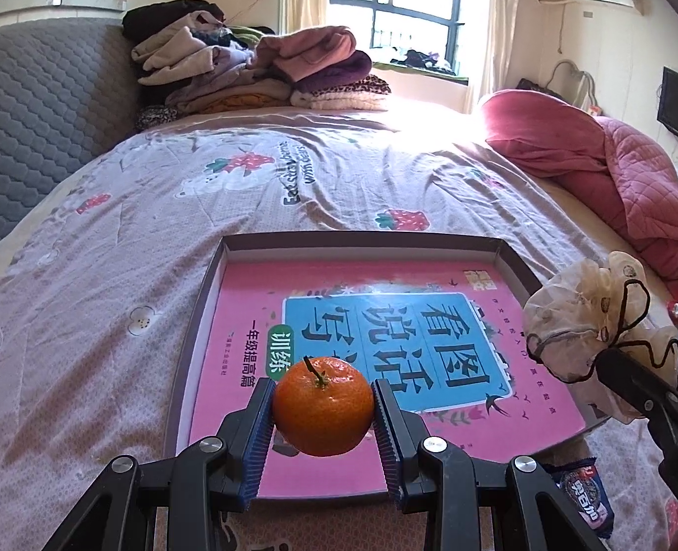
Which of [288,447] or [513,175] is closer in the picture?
[288,447]

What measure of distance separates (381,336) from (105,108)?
3.684 ft

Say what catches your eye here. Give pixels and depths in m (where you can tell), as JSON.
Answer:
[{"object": "small orange tangerine", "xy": [322, 406], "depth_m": 0.094}, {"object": "shallow box tray", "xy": [203, 295], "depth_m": 0.218}, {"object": "pink book", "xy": [224, 389], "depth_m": 0.183}, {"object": "pink quilt", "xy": [628, 167]}, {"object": "strawberry-print sheet", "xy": [84, 290], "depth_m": 0.235}]

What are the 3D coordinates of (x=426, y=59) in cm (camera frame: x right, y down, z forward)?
(87.2, -216.1, 237.9)

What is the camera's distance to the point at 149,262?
0.902 feet

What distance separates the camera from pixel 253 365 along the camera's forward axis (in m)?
0.201

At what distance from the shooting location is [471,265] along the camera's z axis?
0.310 m

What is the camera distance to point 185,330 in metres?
0.220

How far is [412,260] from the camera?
0.308 metres

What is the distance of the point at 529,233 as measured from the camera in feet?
1.290

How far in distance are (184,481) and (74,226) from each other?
1.518 ft

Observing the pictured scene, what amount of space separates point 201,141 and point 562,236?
721mm

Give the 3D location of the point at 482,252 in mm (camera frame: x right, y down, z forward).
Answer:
(160, -28, 316)

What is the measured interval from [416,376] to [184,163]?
511mm

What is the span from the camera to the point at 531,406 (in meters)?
0.180

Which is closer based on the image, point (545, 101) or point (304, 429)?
point (304, 429)

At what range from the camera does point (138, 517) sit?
0.044 meters

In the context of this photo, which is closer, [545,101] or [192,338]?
[192,338]
